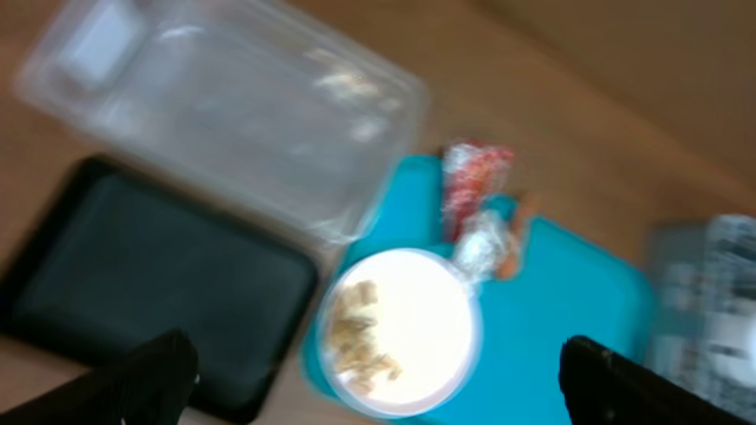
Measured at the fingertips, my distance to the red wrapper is 410 mm.
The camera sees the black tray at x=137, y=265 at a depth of 402 mm.
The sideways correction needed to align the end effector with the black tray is 254 mm left.
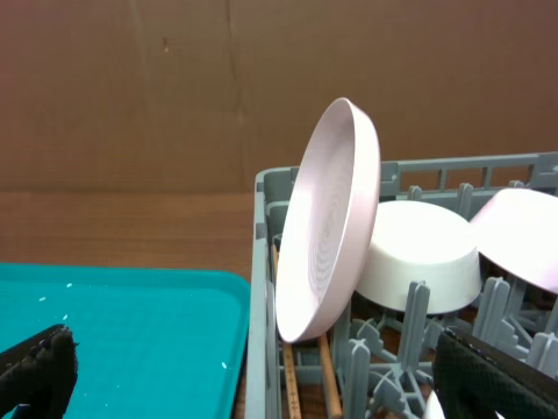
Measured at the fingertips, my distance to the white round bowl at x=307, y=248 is 236 mm.
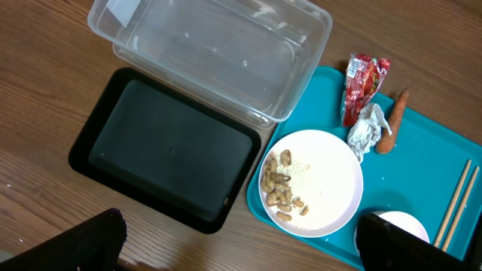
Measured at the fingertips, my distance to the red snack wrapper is 425 mm.
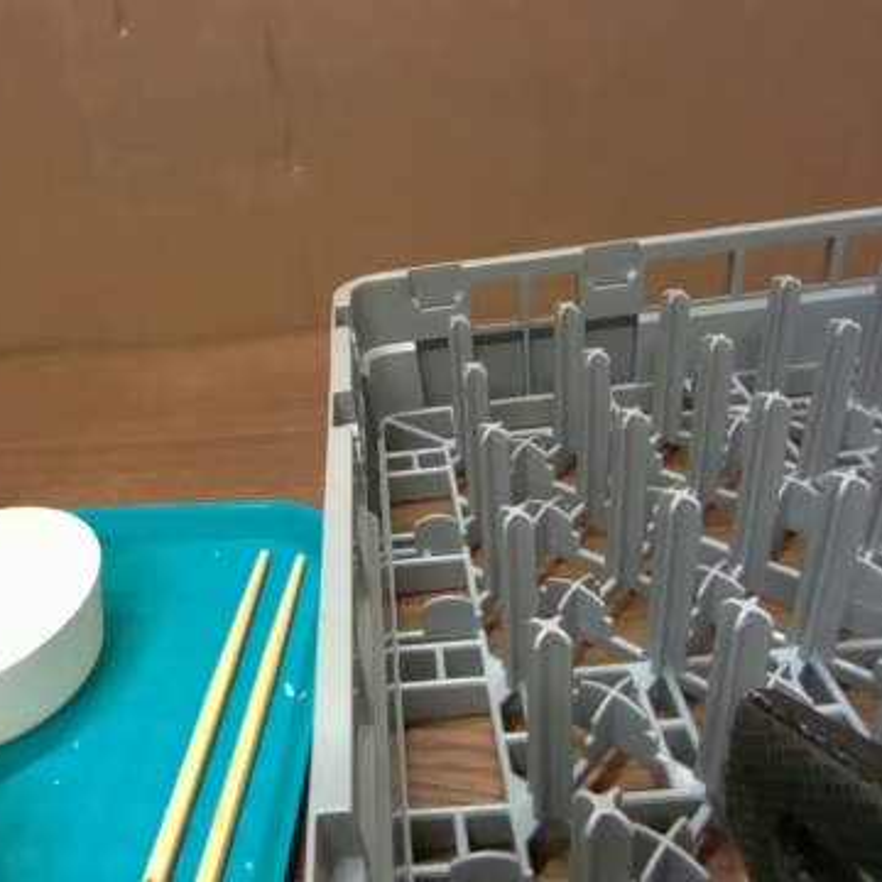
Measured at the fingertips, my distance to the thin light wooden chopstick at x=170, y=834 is 207 mm.
